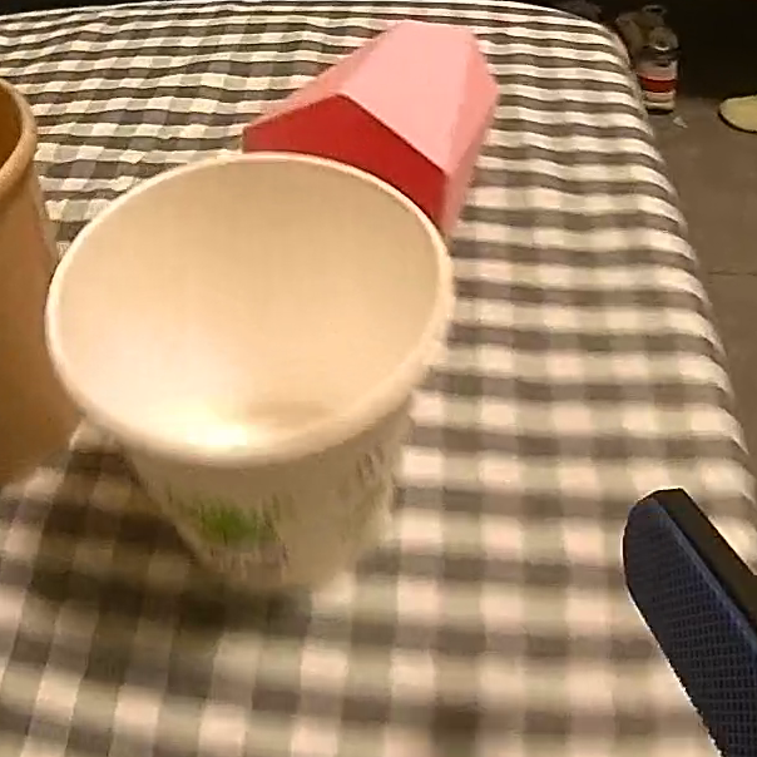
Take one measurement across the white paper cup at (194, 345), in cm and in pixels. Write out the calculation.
True size ≈ 6.5 cm
Edge pixels: (47, 300), (410, 413)
Apparent size = √((410 − 47)² + (413 − 300)²) = 380 px
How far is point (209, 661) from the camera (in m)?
0.159
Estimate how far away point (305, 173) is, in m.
0.156
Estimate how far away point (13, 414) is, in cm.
18.3
